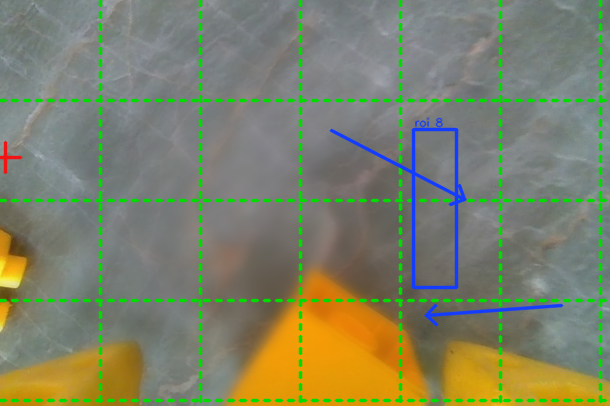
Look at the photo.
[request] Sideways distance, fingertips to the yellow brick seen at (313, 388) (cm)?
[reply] 0.4 cm right
